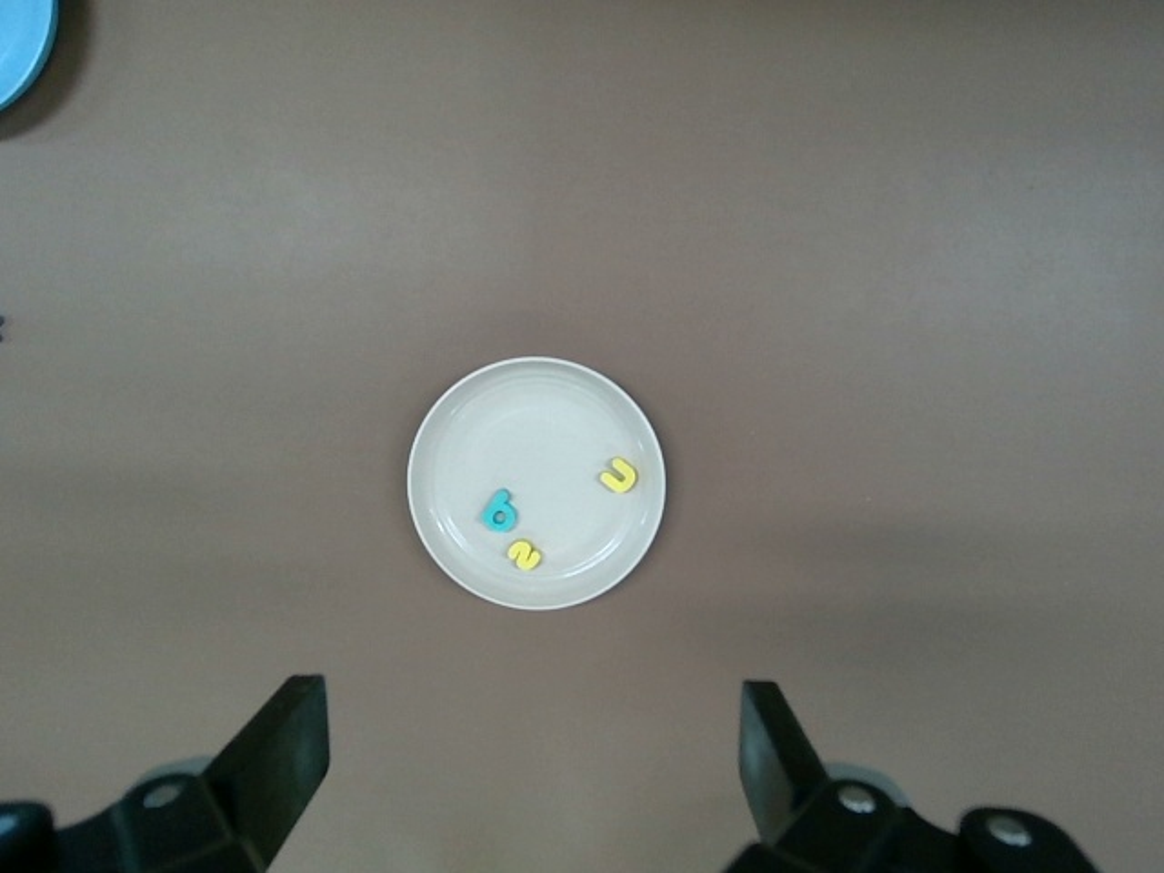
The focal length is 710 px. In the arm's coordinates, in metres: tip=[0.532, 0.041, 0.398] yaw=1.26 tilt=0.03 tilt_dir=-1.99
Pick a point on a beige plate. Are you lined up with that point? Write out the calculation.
Beige plate: at (530, 428)
Spot straight below the gripper: (581, 458)
Offset right in the image ≈ -0.041 m
Offset up in the image ≈ 0.025 m
Image right, in the arm's axes = (cos(yaw), sin(yaw)) = (cos(1.26), sin(1.26)) = (0.306, 0.952)
Image up, in the arm's axes = (-sin(yaw), cos(yaw)) = (-0.952, 0.306)
Move = offset right · image right + offset up · image up = -0.041 · (0.306, 0.952) + 0.025 · (-0.952, 0.306) = (-0.036, -0.031) m
Goal = tip + move = (0.532, 0.041) + (-0.036, -0.031) = (0.496, 0.010) m
Distance to move = √((-0.036)² + (-0.031)²) = 0.048 m
Lined up (within 0.02 m)? 0.048 ≥ 0.02, so no
